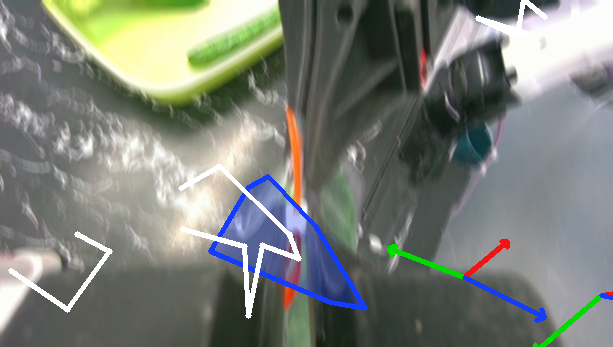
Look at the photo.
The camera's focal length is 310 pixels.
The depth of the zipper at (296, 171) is 6 in.
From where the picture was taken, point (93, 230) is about 14 in away.
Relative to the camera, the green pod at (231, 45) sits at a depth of 17 in.
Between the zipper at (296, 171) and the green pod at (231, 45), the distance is 13 in.
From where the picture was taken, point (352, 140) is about 7 in away.
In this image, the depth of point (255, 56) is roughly 17 in.
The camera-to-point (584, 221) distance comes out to 20 in.
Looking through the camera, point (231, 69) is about 16 in away.
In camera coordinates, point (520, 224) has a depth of 19 in.
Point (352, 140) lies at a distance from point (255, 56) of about 12 in.
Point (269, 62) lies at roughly 18 in from the camera.
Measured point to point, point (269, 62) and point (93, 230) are 12 in apart.
